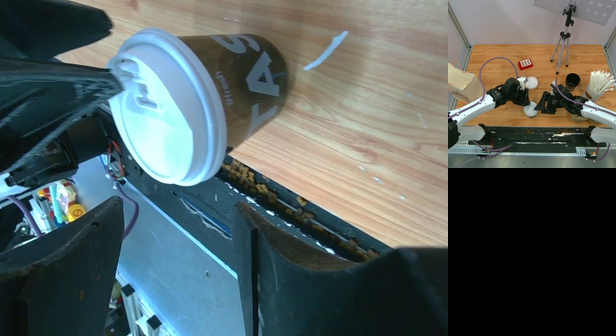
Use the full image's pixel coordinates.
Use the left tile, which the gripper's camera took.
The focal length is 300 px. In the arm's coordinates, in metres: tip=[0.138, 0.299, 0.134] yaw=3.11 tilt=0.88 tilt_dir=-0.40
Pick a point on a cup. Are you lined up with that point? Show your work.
Cup: pixel (224, 91)
Spot straight below the gripper: (306, 128)
Gap right in the picture ~ -0.013 m
Gap up in the picture ~ 0.043 m
Picture right, in the arm's axes = (cos(yaw), sin(yaw)) = (cos(3.11), sin(3.11)) = (-1.000, 0.032)
Picture up, in the arm's axes = (-sin(yaw), cos(yaw)) = (-0.032, -1.000)
Move = gap right * picture right + gap up * picture up = -0.013 * (-1.000, 0.032) + 0.043 * (-0.032, -1.000) = (0.012, -0.043) m
Target = tip + move = (0.138, 0.299) + (0.012, -0.043) = (0.150, 0.256) m
Length of the move = sqrt(0.012**2 + (-0.043)**2) = 0.045 m
Lined up (within 0.02 m)? 0.045 >= 0.02, so no
